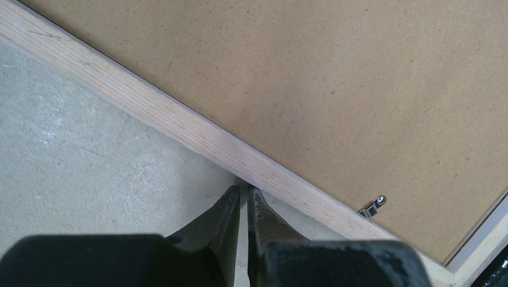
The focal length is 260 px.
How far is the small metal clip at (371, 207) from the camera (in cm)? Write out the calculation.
Actual size ≈ 1.9 cm
Opposite edges: (362, 215), (385, 198)
Size in pixels = √((385 − 362)² + (215 − 198)²) = 29 px
Distance = focal length × actual size ÷ size in pixels = 260 × 1.9 ÷ 29 = 17.0 cm
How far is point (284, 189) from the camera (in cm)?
14.2
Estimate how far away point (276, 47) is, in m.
0.125
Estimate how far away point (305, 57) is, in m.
0.129
